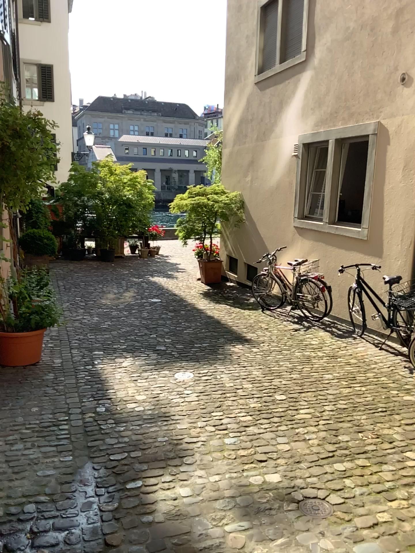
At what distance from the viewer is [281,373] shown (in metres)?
4.60

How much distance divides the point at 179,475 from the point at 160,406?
3.35 feet

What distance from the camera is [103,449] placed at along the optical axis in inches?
122

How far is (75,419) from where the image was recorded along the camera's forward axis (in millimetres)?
3512

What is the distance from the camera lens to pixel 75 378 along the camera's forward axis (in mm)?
4328

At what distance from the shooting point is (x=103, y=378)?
4352 mm

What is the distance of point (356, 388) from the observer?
4.24 m

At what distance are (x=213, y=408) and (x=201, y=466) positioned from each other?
0.88 metres

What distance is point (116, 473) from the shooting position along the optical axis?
2820 mm

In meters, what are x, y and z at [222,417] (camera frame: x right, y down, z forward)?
(0.11, 1.12, 3.63)

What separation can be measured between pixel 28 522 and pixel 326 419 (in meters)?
2.24

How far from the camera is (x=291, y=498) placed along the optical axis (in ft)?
8.56

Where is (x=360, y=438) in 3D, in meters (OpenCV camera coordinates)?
(1.09, 1.17, 3.31)

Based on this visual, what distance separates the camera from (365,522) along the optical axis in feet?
7.88

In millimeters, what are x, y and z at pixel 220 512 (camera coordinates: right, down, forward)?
(65, 1281, 2488)
